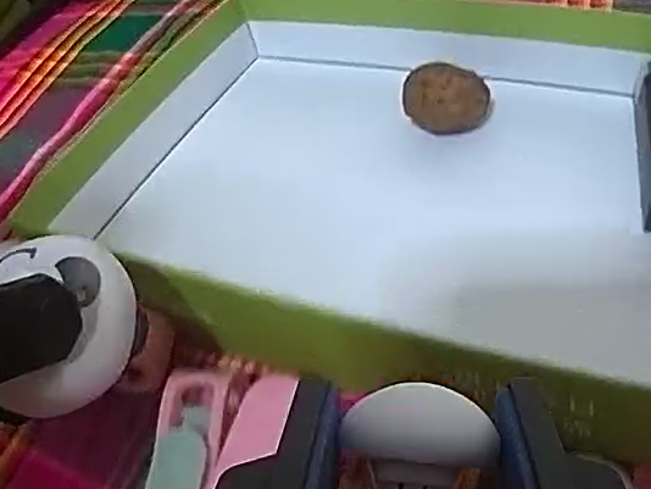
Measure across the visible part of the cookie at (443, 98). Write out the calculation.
Actual span ≈ 3.0 cm
Edges: (402, 98), (490, 98)
Span in pixels = 490 − 402 = 88 px
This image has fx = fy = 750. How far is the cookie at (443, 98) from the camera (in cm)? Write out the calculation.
Distance = focal length × actual span / span in pixels = 750 × 3.0 / 88 = 25.6 cm
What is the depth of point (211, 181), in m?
0.268
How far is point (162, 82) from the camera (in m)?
0.272
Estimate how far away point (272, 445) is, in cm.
16.2
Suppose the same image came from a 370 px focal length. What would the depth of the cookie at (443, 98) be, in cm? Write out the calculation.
Distance = focal length × actual span / span in pixels = 370 × 3.0 / 88 = 12.6 cm
